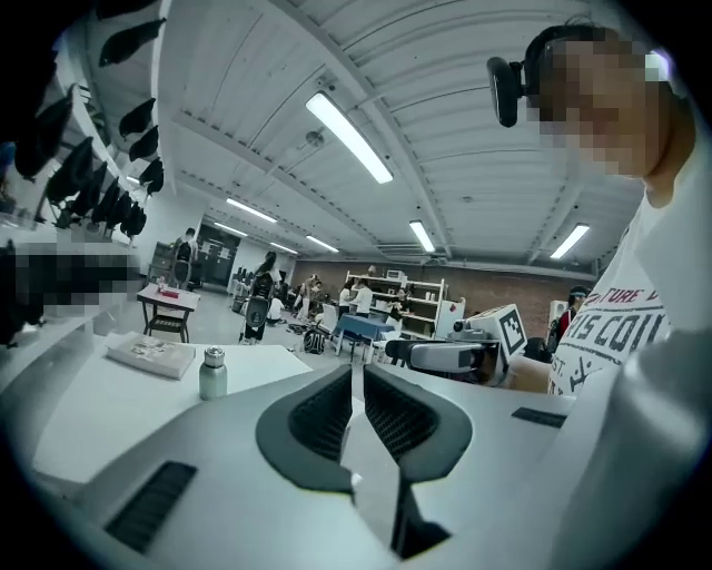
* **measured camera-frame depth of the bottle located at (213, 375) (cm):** 30
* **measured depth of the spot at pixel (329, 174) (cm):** 236
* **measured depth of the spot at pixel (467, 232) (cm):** 298
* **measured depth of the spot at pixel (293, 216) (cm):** 416
